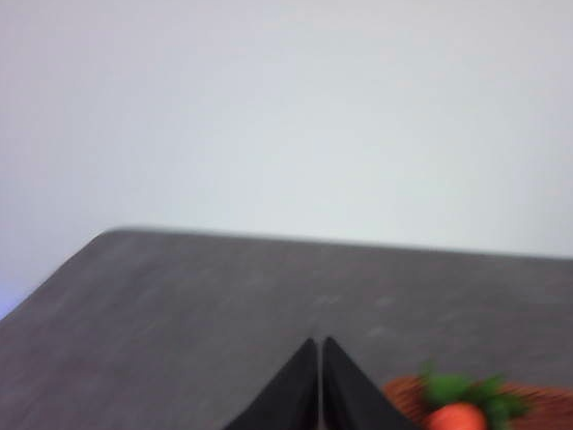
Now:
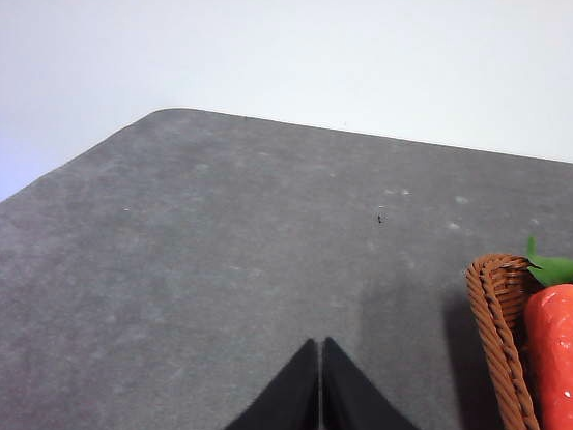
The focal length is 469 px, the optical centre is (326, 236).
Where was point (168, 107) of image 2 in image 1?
[109, 227]
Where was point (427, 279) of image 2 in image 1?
hidden
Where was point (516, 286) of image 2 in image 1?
[421, 402]
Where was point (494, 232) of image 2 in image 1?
[411, 334]
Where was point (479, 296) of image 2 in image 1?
hidden
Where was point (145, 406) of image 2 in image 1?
out of view
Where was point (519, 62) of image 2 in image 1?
[420, 175]
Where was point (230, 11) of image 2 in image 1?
[167, 146]
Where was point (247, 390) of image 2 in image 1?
out of view
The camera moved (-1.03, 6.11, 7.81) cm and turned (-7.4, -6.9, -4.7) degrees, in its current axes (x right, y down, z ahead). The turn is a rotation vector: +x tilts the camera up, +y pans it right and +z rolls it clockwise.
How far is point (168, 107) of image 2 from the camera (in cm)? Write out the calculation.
Same point in image 1: (109, 227)
Lens distortion: small
Without the rotation = (109, 227) rotated by (7.4, 6.9, 4.7) degrees = (176, 153)
Parallax in y = 153 − 107 = 46 px
Pixels from centre = 153 − 236 = -83 px
Depth = (focal length × move down − pixels from centre × move ahead) / parallax = (469 × 6.11 − (-83) × 7.81) / 46 = (2865.59 − (-648.23)) / 46 = 3513.82 / 46 = 76.4 cm
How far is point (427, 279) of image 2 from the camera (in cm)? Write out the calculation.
Same point in image 1: hidden, so can't triangulate
Estimated depth ≈ 40.5 cm
